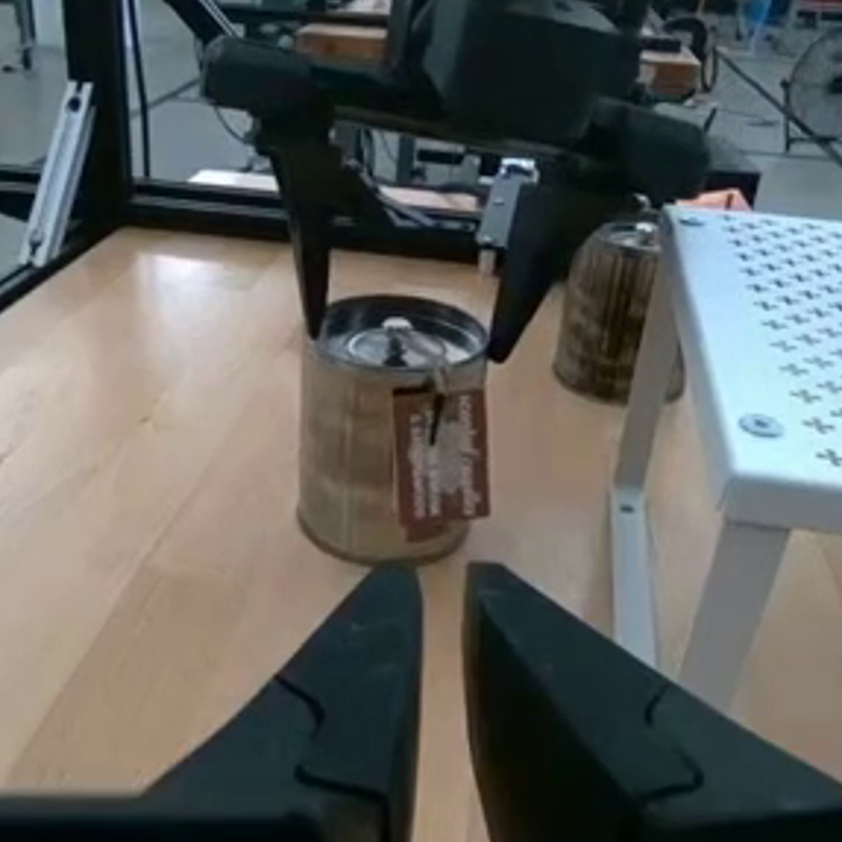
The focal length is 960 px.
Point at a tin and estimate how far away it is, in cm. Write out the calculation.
Location: (382, 441)
Edge pixels: (300, 429), (485, 429)
Size in the image = 485 − 300 = 185 px
Real size ≈ 7.4 cm
Distance from the camera = focal length × real size / size in the image = 960 × 7.4 / 185 = 38.4 cm
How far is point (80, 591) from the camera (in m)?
0.372
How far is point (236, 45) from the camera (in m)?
0.308
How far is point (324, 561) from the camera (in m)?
0.395
